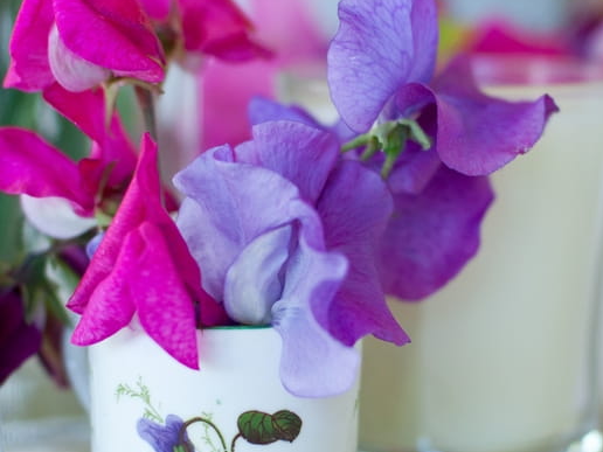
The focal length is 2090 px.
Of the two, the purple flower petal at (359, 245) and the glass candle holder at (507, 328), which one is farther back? The glass candle holder.
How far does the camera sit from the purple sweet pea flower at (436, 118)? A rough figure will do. 38 cm.
